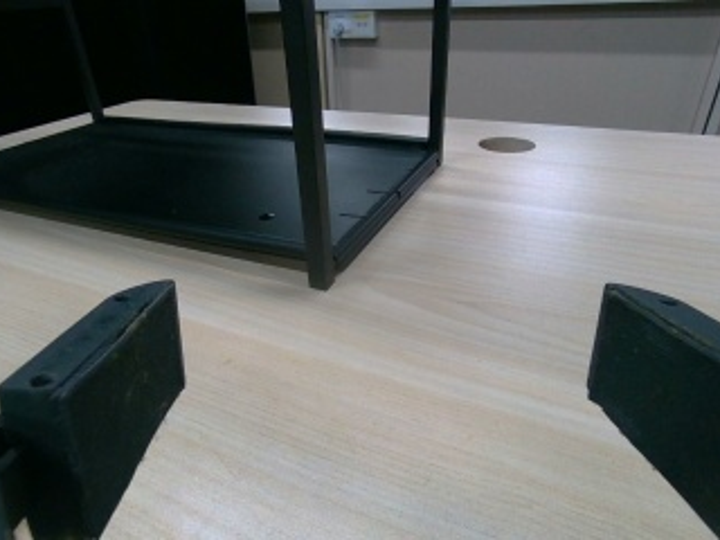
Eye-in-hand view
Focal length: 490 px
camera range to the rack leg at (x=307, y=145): 0.3 metres.
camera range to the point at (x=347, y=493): 0.2 metres.
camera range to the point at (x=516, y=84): 1.4 metres.
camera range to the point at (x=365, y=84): 1.6 metres.
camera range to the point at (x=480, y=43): 1.3 metres.
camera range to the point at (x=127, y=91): 1.4 metres.
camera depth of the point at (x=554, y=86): 1.3 metres.
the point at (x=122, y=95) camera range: 1.4 metres.
